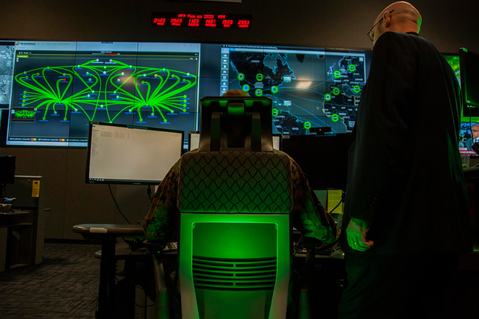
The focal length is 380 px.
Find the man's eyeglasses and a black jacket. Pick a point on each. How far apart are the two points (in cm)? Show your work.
Man's eyeglasses: at (374, 25), depth ~ 168.0 cm
Black jacket: at (408, 152), depth ~ 135.2 cm
Offset across the image ~ 56.5 cm
Depth offset = 168.0 - 135.2 = 32.8 cm
Total distance = sqrt(offset across the image**2 + depth offset**2) = sqrt(56.5**2 + 32.8**2) = 65.3 cm
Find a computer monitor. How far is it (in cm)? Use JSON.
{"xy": [131, 153], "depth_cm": 232.7}
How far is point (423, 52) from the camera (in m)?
1.404
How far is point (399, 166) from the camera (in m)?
1.326
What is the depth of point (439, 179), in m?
1.309
